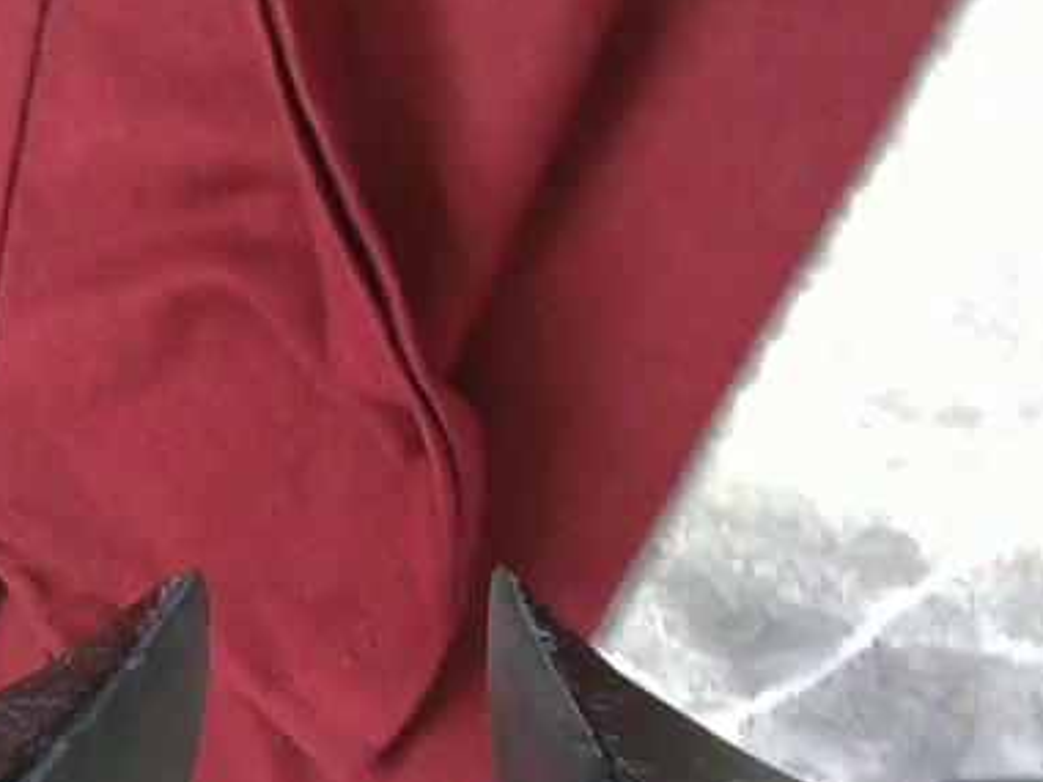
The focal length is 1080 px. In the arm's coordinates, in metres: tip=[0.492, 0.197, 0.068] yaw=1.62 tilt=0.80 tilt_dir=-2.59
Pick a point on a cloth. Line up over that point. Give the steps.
Cloth: at (234, 48)
Where the gripper would land: (447, 540)
Gap right in the picture ≈ -0.042 m
Gap up in the picture ≈ 0.082 m
Picture right, in the arm's axes = (cos(yaw), sin(yaw)) = (cos(1.62), sin(1.62)) = (-0.049, 0.999)
Picture up, in the arm's axes = (-sin(yaw), cos(yaw)) = (-0.999, -0.049)
Move = gap right × picture right + gap up × picture up = -0.042 × (-0.049, 0.999) + 0.082 × (-0.999, -0.049) = (-0.080, -0.046) m
Target = tip + move = (0.492, 0.197) + (-0.080, -0.046) = (0.412, 0.151) m
Length of the move = √((-0.080)² + (-0.046)²) = 0.092 m
Lined up to begin with (within 0.02 m)? 0.092 ≥ 0.02, so no
